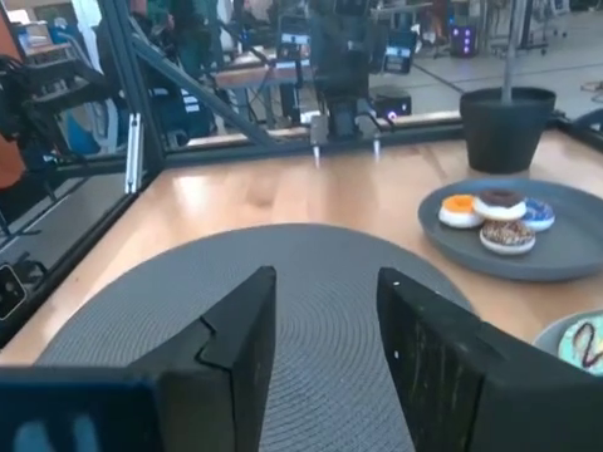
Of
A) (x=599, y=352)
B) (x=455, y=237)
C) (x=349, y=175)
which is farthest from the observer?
(x=349, y=175)

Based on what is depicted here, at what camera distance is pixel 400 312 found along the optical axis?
0.09 metres

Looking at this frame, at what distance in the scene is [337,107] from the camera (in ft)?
2.35

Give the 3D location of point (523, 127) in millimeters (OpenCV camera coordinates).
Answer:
(288, -128, 534)

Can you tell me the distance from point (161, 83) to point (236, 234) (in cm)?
39.6

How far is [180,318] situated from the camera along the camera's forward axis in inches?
14.50

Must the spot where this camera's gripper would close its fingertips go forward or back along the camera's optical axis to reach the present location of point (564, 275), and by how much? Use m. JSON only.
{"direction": "forward", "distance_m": 0.242}

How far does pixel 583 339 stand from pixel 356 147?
0.53m

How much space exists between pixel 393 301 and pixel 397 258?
13.18 inches

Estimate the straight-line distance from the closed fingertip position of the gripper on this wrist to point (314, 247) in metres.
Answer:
0.34

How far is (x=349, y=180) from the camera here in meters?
0.62

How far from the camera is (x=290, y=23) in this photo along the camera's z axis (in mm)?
528

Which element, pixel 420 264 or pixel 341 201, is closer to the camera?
pixel 420 264

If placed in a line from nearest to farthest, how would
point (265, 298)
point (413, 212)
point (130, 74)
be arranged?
point (265, 298) → point (413, 212) → point (130, 74)

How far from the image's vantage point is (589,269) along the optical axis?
13.82 inches

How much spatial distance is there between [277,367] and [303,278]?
0.378ft

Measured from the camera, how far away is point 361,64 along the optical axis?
55.7 centimetres

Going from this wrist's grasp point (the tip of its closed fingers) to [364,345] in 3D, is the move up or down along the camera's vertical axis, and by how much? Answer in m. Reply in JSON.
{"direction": "down", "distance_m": 0.074}

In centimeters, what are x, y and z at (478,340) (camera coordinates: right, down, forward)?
(2.9, 1.9, 6.8)

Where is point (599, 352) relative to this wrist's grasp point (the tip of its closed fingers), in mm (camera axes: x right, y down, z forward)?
(174, 58, 141)

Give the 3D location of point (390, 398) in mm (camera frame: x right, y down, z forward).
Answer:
(59, 115, 271)

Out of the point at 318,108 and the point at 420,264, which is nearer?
the point at 420,264

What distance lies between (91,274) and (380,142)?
51.3 cm

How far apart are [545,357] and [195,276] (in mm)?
396

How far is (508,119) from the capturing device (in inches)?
20.94

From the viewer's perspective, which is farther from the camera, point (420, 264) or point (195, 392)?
point (420, 264)

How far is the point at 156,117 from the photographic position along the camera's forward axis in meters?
0.75
